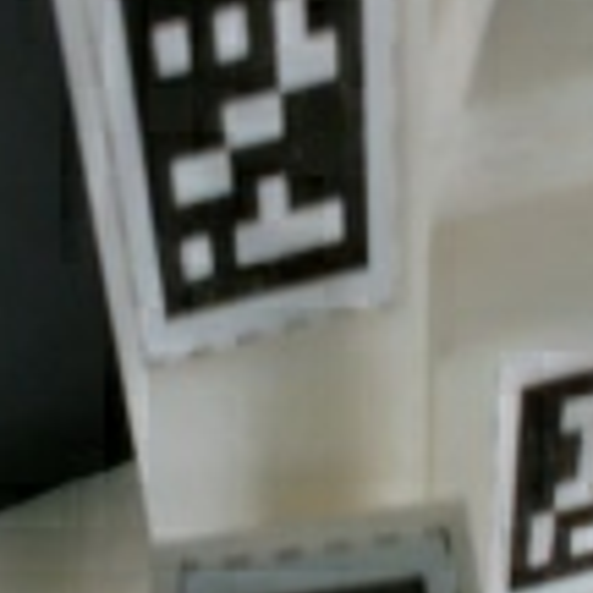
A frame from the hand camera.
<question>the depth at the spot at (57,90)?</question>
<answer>approximately 18.6 cm</answer>
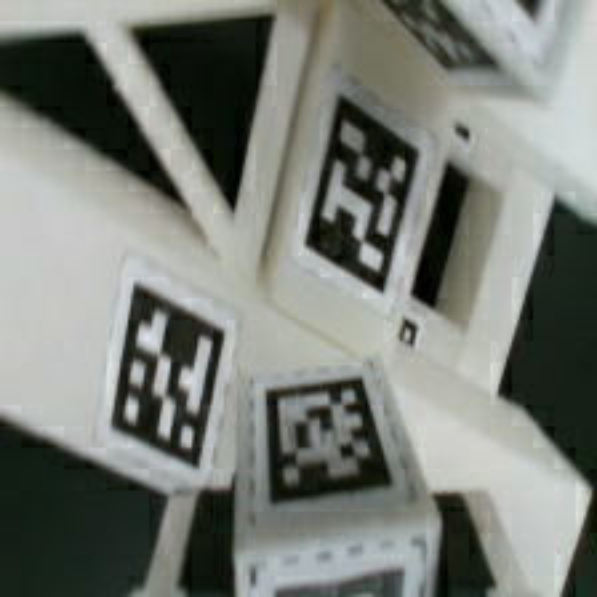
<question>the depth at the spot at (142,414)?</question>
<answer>approximately 9.4 cm</answer>
